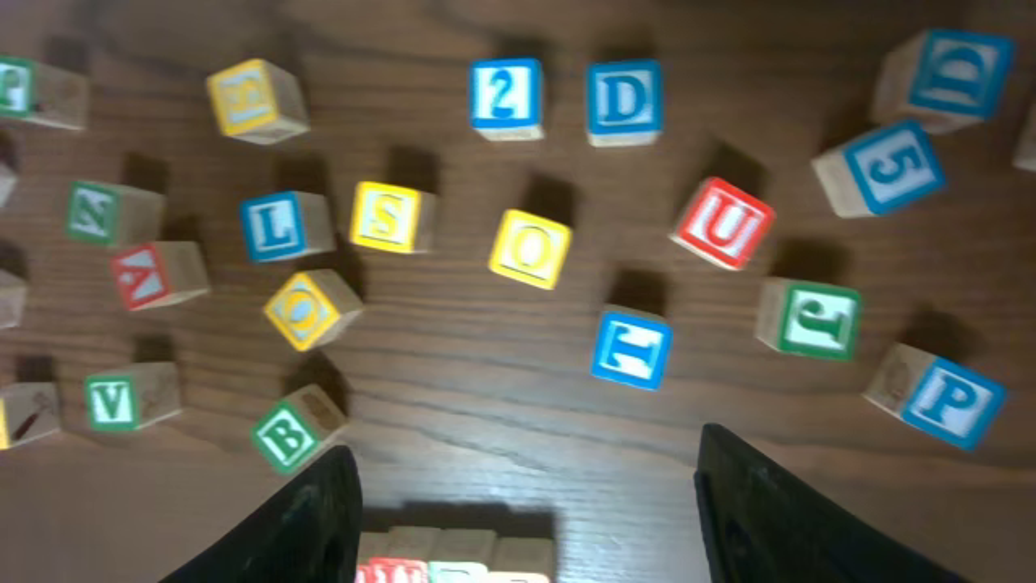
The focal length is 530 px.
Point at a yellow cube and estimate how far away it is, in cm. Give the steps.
Pixel: (314, 306)
Edges: (284, 336), (340, 280)
Span in the image = sqrt((340 - 284)**2 + (336 - 280)**2) = 79 px
Real span ~ 3.9 cm
Depth = focal length * real span / span in the image = 530 * 3.9 / 79 = 26.2 cm
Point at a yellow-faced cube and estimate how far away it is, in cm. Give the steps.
Pixel: (530, 250)
Edges: (497, 238), (563, 260)
Span in the image = sqrt((563 - 497)**2 + (260 - 238)**2) = 70 px
Real span ~ 3.1 cm
Depth = focal length * real span / span in the image = 530 * 3.1 / 70 = 23.5 cm
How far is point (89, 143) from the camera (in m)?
0.301
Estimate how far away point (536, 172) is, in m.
0.262
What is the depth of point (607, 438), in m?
0.269
